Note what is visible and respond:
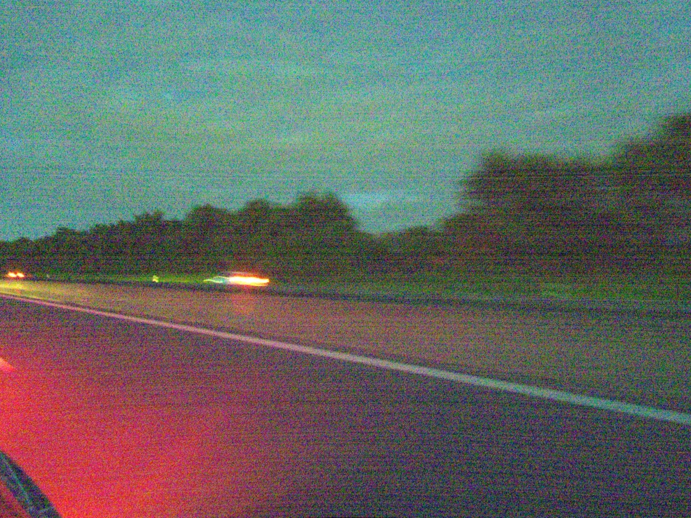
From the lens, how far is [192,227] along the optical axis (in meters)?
55.7

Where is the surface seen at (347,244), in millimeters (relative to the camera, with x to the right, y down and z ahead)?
(179, -1286, 39870)

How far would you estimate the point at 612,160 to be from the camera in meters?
25.9

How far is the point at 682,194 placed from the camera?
25.0m

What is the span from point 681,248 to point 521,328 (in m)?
25.5

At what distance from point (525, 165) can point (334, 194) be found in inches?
725

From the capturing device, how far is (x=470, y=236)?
3253 centimetres

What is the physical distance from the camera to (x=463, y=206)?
3199 cm

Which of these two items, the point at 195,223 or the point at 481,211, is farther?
the point at 195,223

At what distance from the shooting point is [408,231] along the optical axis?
36.7m

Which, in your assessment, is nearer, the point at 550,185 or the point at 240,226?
the point at 550,185

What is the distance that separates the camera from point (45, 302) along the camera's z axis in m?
19.0

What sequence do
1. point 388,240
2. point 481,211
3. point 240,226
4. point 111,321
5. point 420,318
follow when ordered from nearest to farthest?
point 420,318 < point 111,321 < point 481,211 < point 388,240 < point 240,226

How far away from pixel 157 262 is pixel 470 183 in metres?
52.6

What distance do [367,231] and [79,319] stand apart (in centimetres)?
2998

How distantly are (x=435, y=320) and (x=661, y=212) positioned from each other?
1104 inches

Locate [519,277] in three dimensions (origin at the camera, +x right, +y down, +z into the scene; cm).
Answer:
(1200, 123, 2946)

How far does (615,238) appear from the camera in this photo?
28500 millimetres

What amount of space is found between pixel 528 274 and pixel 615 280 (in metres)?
5.26

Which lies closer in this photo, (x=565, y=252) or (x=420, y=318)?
(x=420, y=318)

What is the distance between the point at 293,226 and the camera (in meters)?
44.3

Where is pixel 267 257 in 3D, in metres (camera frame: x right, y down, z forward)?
(-8.53, -0.23, 47.77)

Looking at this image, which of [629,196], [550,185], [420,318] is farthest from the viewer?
[550,185]
